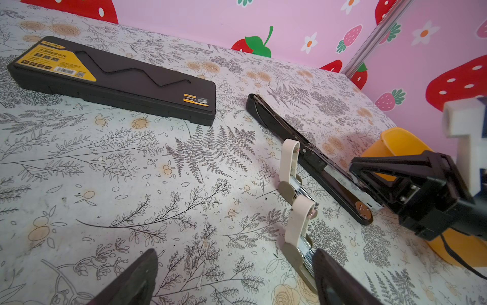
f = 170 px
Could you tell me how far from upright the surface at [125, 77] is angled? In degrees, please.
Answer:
89 degrees
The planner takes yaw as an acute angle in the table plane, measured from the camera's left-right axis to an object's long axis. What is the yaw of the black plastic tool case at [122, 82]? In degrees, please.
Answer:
5 degrees
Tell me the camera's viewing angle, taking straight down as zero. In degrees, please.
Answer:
45 degrees
